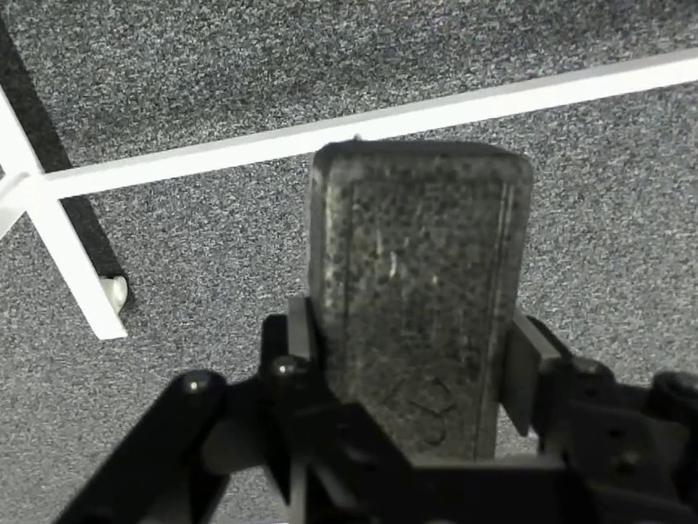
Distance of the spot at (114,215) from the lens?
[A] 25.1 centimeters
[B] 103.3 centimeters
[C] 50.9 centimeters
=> [B]
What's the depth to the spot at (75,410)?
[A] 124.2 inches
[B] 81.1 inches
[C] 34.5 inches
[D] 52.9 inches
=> [D]
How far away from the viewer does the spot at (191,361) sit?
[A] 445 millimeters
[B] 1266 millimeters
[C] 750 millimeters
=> [B]
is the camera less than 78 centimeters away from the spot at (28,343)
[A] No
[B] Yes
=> [A]
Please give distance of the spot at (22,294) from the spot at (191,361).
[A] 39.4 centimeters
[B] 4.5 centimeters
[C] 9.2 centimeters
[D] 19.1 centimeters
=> [A]
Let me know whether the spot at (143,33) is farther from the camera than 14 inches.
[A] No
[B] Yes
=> [B]
